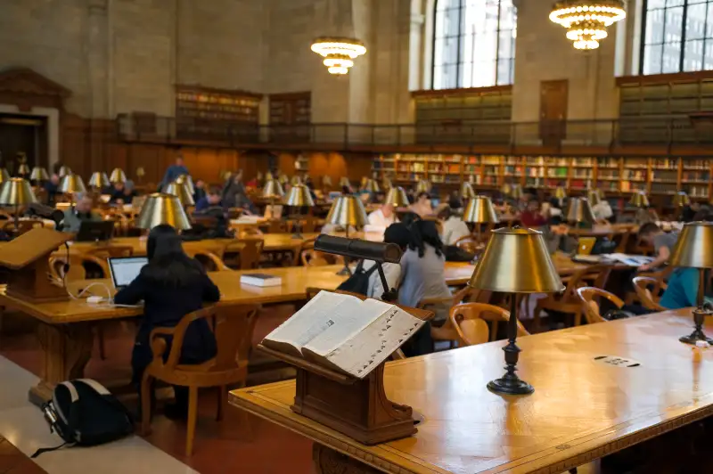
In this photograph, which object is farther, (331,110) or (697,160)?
(331,110)

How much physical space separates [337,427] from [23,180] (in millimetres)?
5502

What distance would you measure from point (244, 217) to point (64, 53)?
1197 centimetres

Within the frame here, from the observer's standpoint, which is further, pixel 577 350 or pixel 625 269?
pixel 625 269

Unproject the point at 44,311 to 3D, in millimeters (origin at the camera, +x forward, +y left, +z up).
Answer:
(4266, 1660, -395)

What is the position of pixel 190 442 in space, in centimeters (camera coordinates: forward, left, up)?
(408, 84, -104)

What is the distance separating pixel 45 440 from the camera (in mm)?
4148

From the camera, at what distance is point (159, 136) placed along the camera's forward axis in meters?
21.1

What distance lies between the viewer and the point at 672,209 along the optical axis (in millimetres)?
15945

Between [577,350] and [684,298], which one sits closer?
[577,350]

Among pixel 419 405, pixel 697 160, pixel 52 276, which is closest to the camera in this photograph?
pixel 419 405

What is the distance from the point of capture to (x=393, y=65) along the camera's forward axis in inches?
873

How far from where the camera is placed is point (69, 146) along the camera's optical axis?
20.2 m

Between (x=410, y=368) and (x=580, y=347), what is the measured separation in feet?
3.03

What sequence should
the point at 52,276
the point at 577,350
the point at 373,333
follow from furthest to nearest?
1. the point at 52,276
2. the point at 577,350
3. the point at 373,333

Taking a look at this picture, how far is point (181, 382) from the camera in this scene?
13.8 ft

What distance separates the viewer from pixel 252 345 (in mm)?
6285

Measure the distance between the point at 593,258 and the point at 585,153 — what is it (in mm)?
10451

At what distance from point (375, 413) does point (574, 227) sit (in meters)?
8.83

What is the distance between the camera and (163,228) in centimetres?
448

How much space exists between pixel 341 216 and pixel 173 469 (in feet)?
7.69

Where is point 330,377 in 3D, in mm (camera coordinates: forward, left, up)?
(1991, 65, -348)

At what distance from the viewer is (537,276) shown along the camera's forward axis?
2.55m
